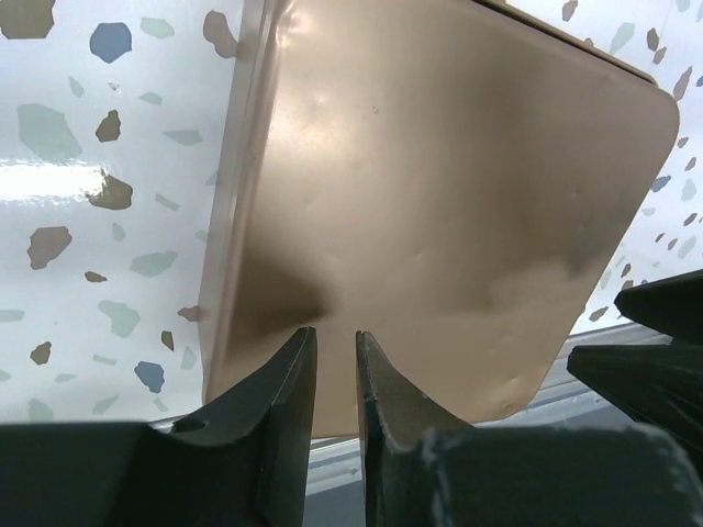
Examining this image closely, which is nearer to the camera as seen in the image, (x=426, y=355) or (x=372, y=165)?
(x=372, y=165)

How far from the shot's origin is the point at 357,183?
14.2 cm

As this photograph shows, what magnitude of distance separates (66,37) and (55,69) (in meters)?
0.01

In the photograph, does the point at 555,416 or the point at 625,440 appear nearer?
the point at 625,440

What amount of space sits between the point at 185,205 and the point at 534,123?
15.0cm

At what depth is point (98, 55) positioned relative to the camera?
0.520 ft

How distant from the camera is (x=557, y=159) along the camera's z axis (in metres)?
0.17

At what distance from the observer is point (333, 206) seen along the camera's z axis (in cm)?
14.3

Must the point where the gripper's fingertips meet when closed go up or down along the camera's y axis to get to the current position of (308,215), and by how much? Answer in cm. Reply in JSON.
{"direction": "up", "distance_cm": 4.1}

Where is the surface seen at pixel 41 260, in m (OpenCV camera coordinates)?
(-0.135, -0.003, 0.180)

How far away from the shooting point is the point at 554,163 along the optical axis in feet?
0.56

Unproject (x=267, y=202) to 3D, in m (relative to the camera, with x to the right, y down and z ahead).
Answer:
(-0.028, -0.020, 0.133)

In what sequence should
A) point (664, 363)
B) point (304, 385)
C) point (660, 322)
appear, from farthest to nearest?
1. point (660, 322)
2. point (664, 363)
3. point (304, 385)

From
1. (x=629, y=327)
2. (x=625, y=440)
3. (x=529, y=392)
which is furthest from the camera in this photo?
(x=629, y=327)

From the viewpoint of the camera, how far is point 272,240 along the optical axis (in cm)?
14.1

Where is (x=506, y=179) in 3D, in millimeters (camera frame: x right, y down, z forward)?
(57, -34, 165)

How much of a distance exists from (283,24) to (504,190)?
0.329 feet

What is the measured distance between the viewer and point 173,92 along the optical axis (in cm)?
17.3

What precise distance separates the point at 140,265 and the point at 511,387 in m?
0.20

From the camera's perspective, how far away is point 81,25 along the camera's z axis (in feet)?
0.50

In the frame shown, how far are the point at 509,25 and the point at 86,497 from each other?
0.16 m

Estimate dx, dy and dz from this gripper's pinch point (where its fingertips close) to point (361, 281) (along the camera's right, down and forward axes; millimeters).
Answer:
(9, -19, 15)

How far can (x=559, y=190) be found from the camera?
0.18 metres

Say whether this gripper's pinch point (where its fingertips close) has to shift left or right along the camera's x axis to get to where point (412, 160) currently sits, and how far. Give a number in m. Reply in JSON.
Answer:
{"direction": "right", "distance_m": 0.027}

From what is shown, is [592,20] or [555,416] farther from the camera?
[555,416]

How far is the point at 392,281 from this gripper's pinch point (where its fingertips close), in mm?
35

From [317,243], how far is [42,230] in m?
0.12
